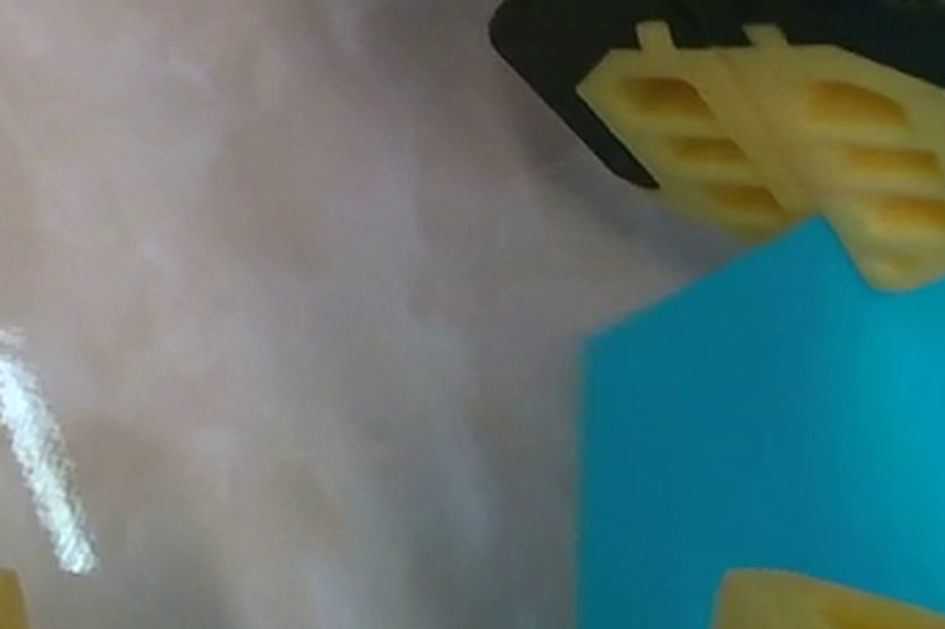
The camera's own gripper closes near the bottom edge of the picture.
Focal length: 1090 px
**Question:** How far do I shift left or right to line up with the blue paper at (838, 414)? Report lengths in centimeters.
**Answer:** 5.4 cm to the right.

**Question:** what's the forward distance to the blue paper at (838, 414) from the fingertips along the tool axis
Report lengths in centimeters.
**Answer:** 3.4 cm.

